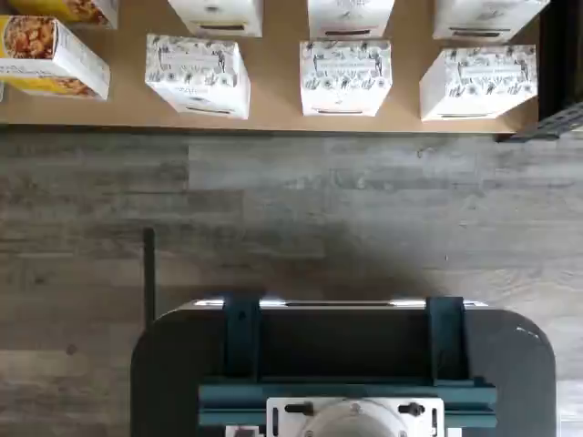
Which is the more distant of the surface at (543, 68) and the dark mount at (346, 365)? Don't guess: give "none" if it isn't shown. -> The surface at (543, 68).
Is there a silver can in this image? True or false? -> False.
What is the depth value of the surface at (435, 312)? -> 0.618 m.
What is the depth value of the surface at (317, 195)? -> 0.978 m.
